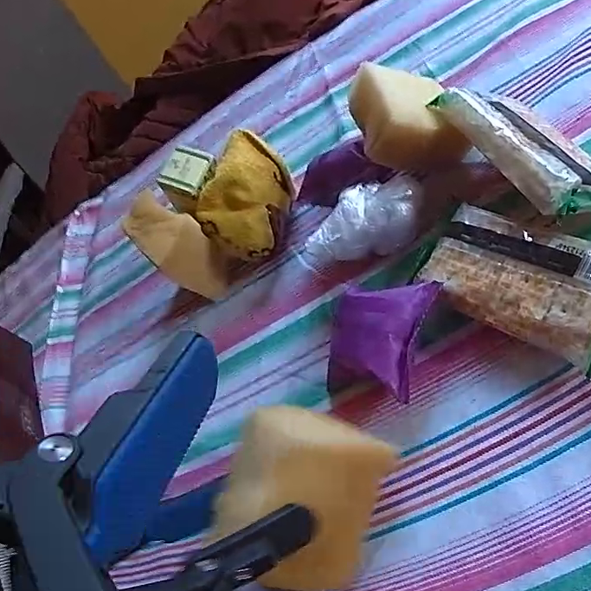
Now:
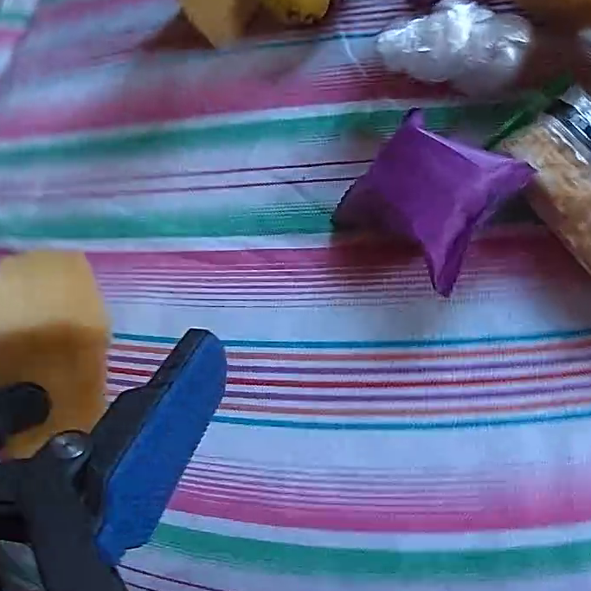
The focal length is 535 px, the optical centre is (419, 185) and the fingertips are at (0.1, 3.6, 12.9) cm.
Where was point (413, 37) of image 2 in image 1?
[326, 231]
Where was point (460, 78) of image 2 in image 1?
[377, 244]
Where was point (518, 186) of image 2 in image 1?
[432, 300]
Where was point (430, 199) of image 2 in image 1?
[375, 341]
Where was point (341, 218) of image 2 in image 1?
[332, 384]
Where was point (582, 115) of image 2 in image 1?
[470, 224]
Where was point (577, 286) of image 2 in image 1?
[515, 352]
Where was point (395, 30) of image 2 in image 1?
[316, 232]
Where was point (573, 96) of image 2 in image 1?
[461, 213]
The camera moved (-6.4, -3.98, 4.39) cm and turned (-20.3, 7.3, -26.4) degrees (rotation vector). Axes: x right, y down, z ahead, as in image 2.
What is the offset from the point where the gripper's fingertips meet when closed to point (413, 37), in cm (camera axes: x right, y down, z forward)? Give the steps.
In image 1: (326, 231)
Lens distortion: small
Without the rotation = (326, 231) rotated by (20.3, -7.3, 26.4) degrees = (283, -25)
Parallax in x = 283 - 413 = -130 px
Pixels from centre = 283 - 419 = -136 px
Depth = (focal length · move right - pixels from centre · move ahead) / parallax = (535 · (-6.4) - (-136) · 4.39) / (-130) = (-3424 - (-597.04)) / (-130) = -2826.96 / (-130) = 21.7 cm
Right of the camera ≈ -0.3 cm
Down from the camera ≈ -6.2 cm
From the fingertips = (right, down, depth) - fingertips = (-0.3, -6.2, 21.7) - (0.1, 3.6, 12.9) = (-0.4, -9.8, 8.8) cm
Between the fingers? no
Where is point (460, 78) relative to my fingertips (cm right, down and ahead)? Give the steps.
In image 1: (377, 244)
Lens distortion: small
Without the rotation = (377, 244) rotated by (20.3, -7.3, 26.4) degrees = (328, 15)
Parallax in x = 328 - 460 = -132 px
Pixels from centre = 328 - 419 = -91 px
Depth = (focal length · move right - pixels from centre · move ahead) / parallax = (535 · (-6.4) - (-91) · 4.39) / (-132) = (-3424 - (-399.49)) / (-132) = -3024.51 / (-132) = 22.9 cm
Right of the camera = (x - centre x) · depth / focal length = (460 - 419) · 22.9 / 535 = 1.8 cm
Down from the camera = (y - centre y) · depth / focal length = (78 - 185) · 22.9 / 535 = -4.6 cm
From the fingertips = (right, down, depth) - fingertips = (1.8, -4.6, 22.9) - (0.1, 3.6, 12.9) = (1.7, -8.2, 10.0) cm
Between the fingers? no
